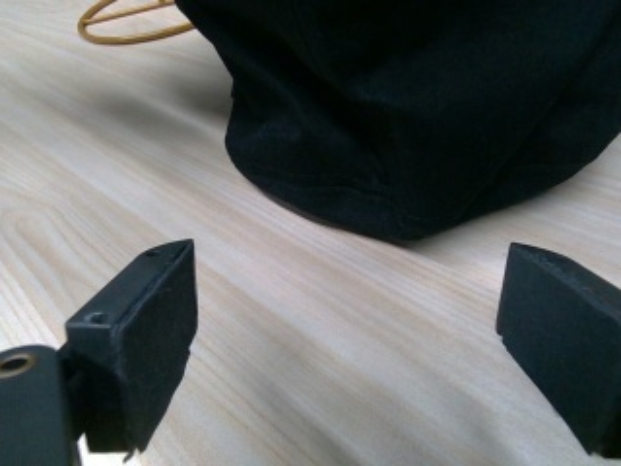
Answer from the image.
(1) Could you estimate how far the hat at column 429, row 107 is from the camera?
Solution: approx. 12.6cm
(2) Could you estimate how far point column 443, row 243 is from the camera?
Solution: approx. 15.7cm
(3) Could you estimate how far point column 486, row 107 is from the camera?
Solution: approx. 12.7cm
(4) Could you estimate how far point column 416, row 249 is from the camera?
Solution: approx. 15.7cm
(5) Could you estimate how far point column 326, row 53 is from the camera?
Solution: approx. 12.5cm
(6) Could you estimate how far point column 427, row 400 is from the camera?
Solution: approx. 12.0cm
